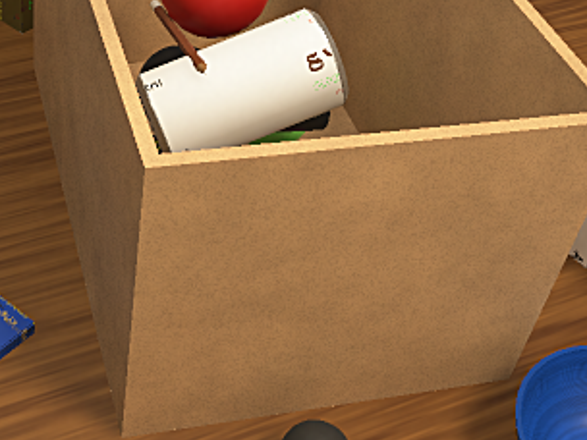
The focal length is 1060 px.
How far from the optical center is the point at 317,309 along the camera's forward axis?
0.611 meters

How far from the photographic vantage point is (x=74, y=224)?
0.745 meters

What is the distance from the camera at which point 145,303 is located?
1.838 feet

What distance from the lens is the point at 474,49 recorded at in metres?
0.698

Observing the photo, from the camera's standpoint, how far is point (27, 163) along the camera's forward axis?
2.628 ft

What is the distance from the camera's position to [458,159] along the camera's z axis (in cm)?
55.7

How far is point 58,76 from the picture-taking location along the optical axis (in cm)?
74.2
